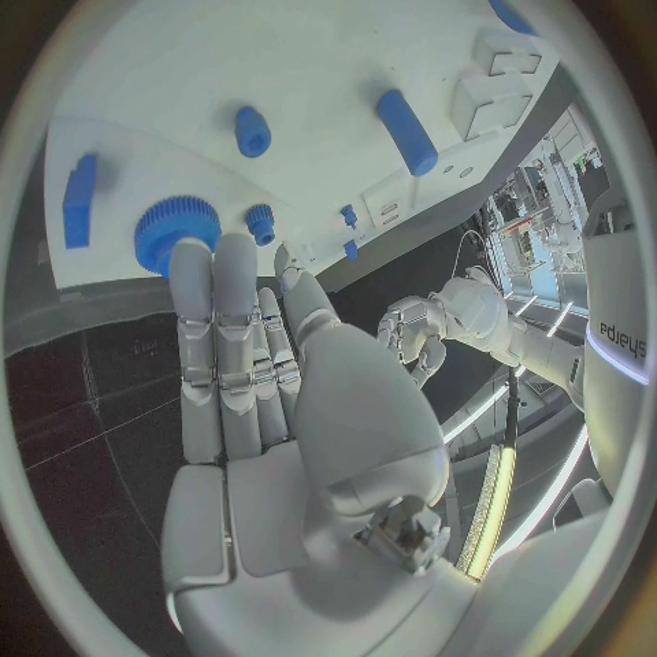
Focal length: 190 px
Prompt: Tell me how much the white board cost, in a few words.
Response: Can't tell from the photo.

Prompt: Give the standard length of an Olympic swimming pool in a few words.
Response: 50 metres long.

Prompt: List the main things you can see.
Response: There is a grey robot hand, a second robot hand and arm, a white board, and several blue parts including gears and pegs.

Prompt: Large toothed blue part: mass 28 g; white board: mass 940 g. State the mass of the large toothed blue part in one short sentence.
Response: The large toothed blue part has a mass of 28 g.

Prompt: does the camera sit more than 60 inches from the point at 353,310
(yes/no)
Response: No

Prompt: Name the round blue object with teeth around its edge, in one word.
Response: Gear

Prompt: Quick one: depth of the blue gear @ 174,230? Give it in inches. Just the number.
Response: 3

